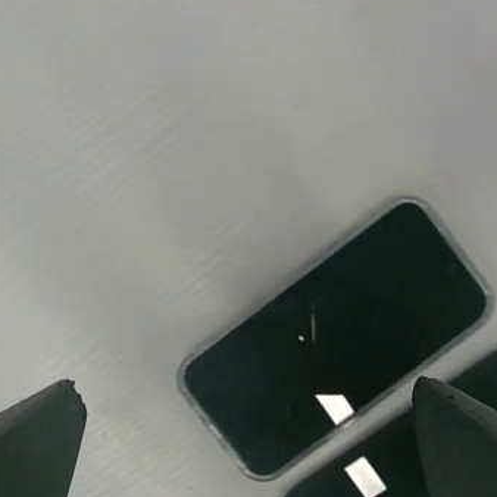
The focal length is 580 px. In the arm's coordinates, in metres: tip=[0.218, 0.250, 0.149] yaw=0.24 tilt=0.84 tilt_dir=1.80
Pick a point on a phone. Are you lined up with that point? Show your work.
Phone: pixel (396, 293)
Spot straight below the gripper: (248, 347)
Error right in the image ≈ 0.071 m
Error up in the image ≈ 0.027 m
Image right, in the arm's axes = (cos(yaw), sin(yaw)) = (cos(0.24), sin(0.24)) = (0.971, 0.238)
Image up, in the arm's axes = (-sin(yaw), cos(yaw)) = (-0.238, 0.971)
Move = error right · image right + error up · image up = 0.071 · (0.971, 0.238) + 0.027 · (-0.238, 0.971) = (0.063, 0.043) m
Goal = tip + move = (0.218, 0.250) + (0.063, 0.043) = (0.281, 0.293) m
Length of the move = √(0.063² + 0.043²) = 0.076 m
Lined up (within 0.02 m)? 0.076 ≥ 0.02, so no
